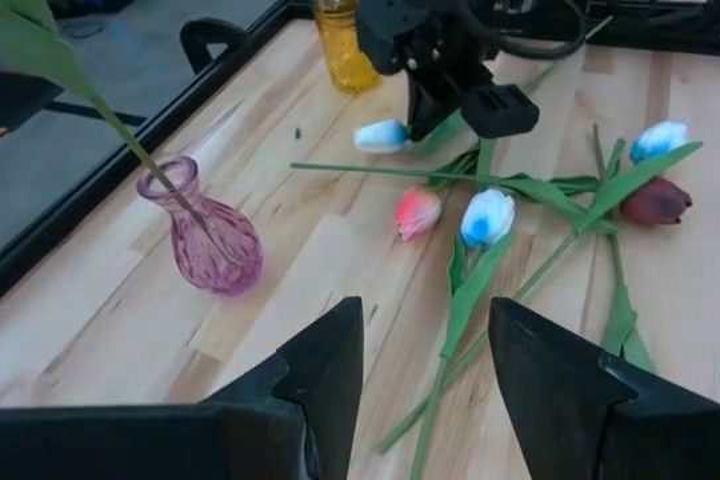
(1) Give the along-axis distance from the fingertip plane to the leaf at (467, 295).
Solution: 0.170 metres
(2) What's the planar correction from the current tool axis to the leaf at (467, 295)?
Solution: right: 0.044 metres / down: 0.079 metres
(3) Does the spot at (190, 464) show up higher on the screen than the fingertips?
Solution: no
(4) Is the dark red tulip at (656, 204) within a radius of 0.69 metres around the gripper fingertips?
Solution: yes
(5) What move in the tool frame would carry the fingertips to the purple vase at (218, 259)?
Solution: left: 0.128 metres / down: 0.056 metres / forward: 0.180 metres
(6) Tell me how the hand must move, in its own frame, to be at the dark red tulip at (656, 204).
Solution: right: 0.184 metres / down: 0.023 metres / forward: 0.205 metres
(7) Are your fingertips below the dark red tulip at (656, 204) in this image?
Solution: yes
